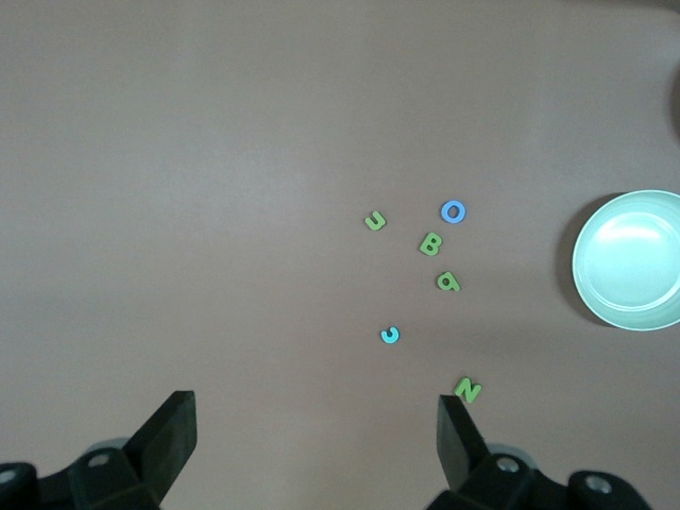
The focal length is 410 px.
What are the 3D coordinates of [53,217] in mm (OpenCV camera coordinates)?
(-453, -66, 639)

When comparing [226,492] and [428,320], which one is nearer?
[428,320]

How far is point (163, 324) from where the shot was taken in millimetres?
643

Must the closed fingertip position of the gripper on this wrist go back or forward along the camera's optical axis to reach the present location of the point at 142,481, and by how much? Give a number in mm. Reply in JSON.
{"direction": "back", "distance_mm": 52}

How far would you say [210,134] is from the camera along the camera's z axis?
61.5 centimetres

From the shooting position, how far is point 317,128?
607 millimetres

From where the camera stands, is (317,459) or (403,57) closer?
(403,57)

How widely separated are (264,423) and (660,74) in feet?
2.541

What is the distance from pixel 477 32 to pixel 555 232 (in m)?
0.308

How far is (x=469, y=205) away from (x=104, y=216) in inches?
21.87

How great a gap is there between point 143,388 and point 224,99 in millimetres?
469

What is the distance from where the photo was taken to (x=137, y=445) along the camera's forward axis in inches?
4.53

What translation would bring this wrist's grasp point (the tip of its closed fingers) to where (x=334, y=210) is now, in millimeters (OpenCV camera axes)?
(-3, -135, 451)

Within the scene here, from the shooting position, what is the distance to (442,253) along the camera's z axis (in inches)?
24.08

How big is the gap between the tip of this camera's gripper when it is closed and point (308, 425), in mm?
521

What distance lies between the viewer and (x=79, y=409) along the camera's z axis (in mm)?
664

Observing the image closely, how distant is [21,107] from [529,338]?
0.850 m

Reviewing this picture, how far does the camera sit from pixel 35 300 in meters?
0.652

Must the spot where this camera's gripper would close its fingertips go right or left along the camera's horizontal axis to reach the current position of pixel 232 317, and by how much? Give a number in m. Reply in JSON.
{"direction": "left", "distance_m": 0.162}

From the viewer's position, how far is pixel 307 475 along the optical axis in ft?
2.137

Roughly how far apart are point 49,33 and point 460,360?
79.3 centimetres

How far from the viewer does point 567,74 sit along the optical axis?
0.581 meters

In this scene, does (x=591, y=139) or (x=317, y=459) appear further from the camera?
(x=317, y=459)

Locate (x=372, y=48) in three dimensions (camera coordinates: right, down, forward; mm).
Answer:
(42, -306, 593)

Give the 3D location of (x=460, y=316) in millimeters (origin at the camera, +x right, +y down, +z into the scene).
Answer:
(176, 85, 618)
